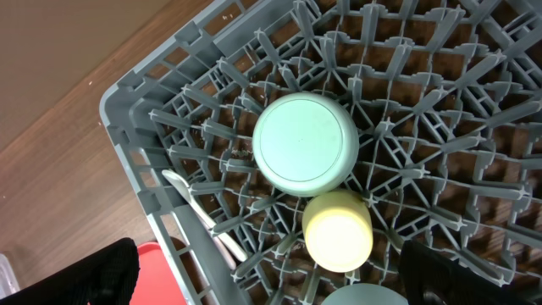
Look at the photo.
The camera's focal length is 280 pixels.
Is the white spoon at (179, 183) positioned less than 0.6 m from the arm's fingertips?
Yes

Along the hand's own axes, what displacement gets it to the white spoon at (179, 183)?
Left by 0.116 m, down by 0.113 m, forward by 0.234 m

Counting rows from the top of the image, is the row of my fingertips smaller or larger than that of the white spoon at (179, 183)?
Larger

